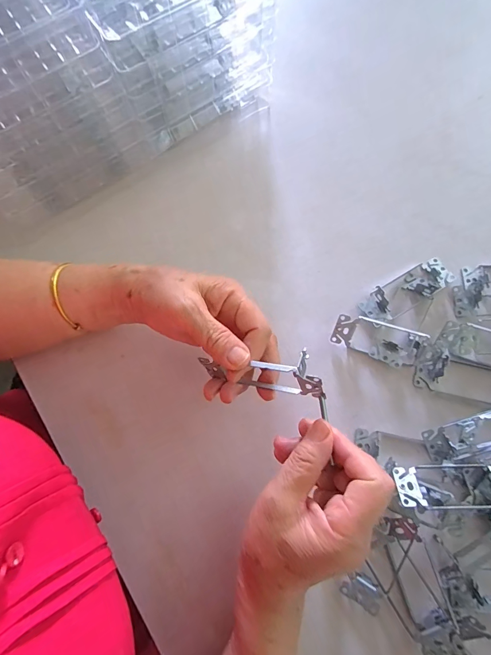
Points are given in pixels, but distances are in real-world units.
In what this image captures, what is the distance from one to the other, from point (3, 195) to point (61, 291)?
121mm

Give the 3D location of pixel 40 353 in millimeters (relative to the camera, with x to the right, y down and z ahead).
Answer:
(-212, 26, 355)

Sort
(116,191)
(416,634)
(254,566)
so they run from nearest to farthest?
(254,566)
(416,634)
(116,191)

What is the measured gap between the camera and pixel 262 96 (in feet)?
1.430

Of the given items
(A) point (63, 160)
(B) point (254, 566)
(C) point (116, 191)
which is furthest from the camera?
(C) point (116, 191)

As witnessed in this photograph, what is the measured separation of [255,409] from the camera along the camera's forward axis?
344 millimetres

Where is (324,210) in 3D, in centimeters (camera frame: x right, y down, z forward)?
(9.2, -13.6, 39.9)

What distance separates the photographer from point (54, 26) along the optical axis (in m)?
0.290

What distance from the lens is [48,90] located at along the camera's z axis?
0.290 meters

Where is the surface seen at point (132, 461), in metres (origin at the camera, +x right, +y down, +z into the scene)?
(-0.112, 0.132, 0.338)

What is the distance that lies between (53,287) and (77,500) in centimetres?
18.3

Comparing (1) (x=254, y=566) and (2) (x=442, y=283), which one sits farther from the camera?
(2) (x=442, y=283)

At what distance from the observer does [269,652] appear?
0.763 feet

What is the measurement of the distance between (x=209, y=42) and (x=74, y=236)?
9.78 inches

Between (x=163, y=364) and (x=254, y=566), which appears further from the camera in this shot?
(x=163, y=364)

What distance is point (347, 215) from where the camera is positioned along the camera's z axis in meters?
0.396

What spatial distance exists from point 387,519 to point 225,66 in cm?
48.6

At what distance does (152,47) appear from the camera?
0.320 metres

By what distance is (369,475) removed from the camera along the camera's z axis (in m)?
0.226

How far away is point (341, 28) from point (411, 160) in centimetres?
22.2

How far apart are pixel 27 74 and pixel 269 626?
0.453 metres

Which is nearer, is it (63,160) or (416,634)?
(416,634)

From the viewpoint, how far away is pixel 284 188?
0.410 meters
